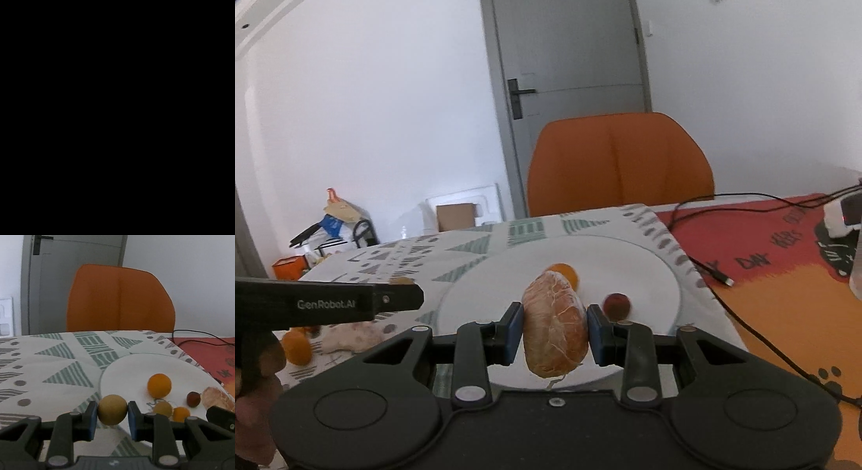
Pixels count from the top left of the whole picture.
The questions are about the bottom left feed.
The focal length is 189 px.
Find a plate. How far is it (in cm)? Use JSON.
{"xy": [115, 369], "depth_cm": 28.3}
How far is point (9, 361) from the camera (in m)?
0.306
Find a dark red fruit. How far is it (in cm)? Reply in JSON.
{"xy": [193, 399], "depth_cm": 27.2}
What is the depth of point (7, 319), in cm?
137.3
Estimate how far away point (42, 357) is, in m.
0.332
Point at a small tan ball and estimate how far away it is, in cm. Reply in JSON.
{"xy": [112, 413], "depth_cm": 13.8}
